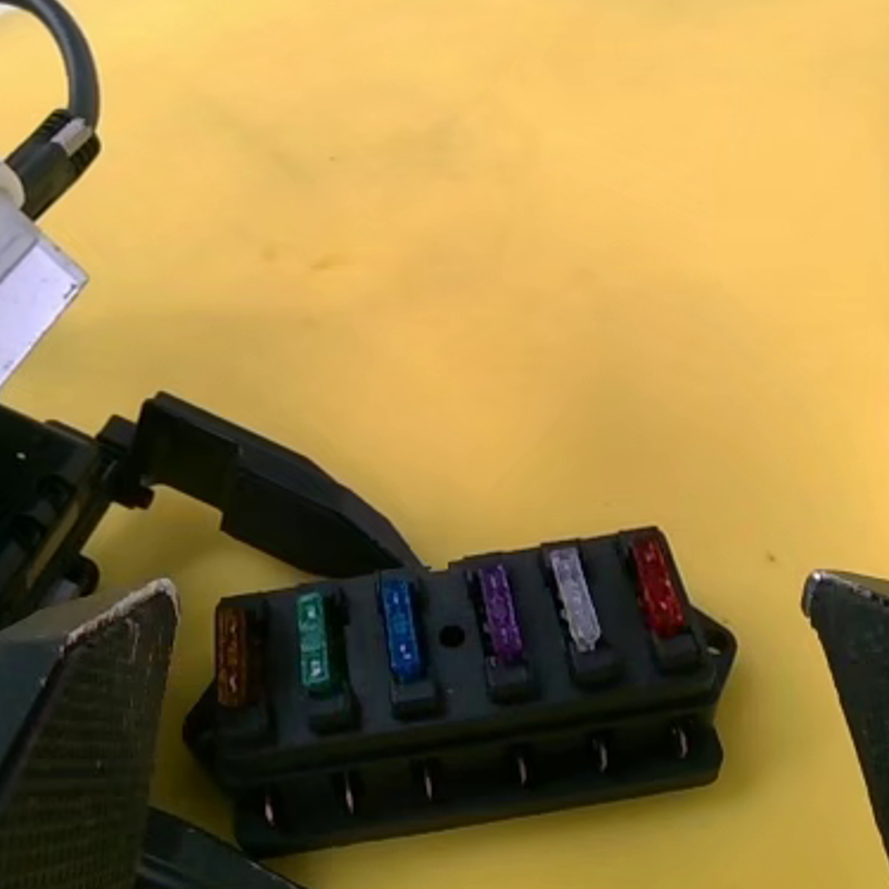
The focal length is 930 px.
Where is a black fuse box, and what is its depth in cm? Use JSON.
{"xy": [513, 683], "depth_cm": 16.4}
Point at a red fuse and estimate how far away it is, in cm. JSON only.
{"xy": [660, 596], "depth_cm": 17.2}
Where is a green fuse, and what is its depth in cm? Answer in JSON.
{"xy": [318, 672], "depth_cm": 16.9}
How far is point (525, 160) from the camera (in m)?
0.31
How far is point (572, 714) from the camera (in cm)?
16.7
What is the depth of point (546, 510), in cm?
22.3
